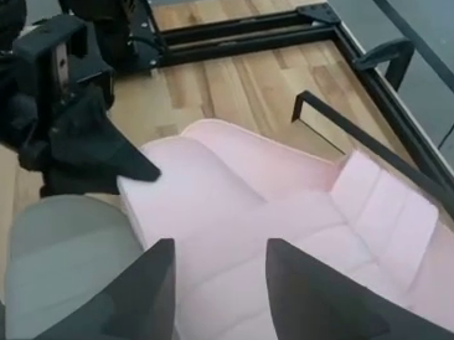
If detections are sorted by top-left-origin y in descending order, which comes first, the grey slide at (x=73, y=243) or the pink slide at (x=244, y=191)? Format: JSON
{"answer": "the grey slide"}
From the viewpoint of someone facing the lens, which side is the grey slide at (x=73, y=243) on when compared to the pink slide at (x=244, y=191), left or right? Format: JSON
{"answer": "right"}
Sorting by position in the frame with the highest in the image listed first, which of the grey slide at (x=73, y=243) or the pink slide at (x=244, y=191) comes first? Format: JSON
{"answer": "the pink slide"}
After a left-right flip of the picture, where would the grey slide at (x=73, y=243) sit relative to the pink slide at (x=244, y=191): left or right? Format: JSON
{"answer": "right"}
